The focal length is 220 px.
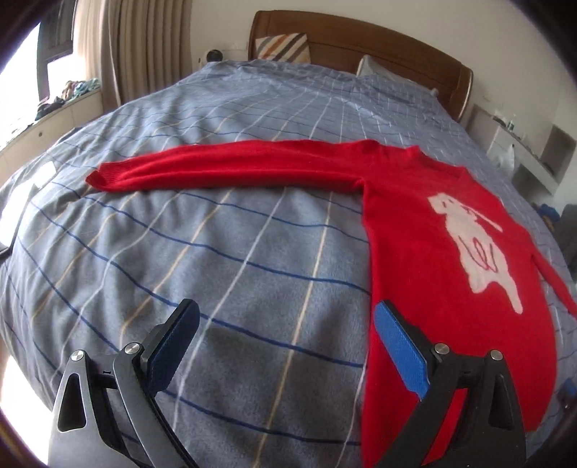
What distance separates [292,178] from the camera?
21.9cm

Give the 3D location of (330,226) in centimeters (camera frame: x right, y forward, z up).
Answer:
(4.0, 19.1, 1.1)

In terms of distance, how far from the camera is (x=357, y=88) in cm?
91.7

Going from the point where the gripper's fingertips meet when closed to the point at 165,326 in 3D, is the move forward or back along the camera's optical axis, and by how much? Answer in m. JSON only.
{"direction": "back", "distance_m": 0.052}

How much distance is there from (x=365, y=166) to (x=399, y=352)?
0.258 meters

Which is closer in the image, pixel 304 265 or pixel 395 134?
pixel 304 265

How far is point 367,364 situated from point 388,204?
167 mm

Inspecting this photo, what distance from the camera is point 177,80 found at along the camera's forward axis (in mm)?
1560

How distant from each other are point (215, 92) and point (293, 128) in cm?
38.1

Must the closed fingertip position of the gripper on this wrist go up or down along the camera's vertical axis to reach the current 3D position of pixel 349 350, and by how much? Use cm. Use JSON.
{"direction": "down", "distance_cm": 3.5}

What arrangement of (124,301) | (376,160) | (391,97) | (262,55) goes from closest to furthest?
(124,301)
(376,160)
(391,97)
(262,55)

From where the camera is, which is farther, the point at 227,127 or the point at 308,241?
the point at 227,127

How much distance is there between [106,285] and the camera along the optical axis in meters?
0.123

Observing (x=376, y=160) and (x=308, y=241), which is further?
(x=376, y=160)

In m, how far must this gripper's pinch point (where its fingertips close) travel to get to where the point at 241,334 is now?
0.035

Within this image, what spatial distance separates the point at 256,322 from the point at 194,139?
0.902ft

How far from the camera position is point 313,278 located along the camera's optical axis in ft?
0.502

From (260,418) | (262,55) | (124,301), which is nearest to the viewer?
(260,418)

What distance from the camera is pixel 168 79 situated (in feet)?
4.757

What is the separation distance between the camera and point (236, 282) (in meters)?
0.148

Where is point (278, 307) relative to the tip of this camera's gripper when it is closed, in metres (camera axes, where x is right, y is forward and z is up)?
(-0.004, 0.006, -0.009)

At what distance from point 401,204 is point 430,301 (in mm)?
123

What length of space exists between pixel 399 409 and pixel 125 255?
0.224 m

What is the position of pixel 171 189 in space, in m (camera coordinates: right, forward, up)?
(-0.118, 0.205, 0.052)

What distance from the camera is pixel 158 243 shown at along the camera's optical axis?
162 millimetres

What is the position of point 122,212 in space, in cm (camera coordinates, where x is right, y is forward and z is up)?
(-16.0, 17.5, 2.6)

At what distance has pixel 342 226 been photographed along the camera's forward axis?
0.196m
